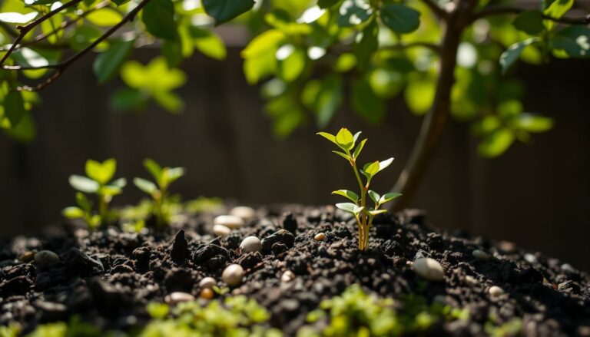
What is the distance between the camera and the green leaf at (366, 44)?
About 77.0 cm.

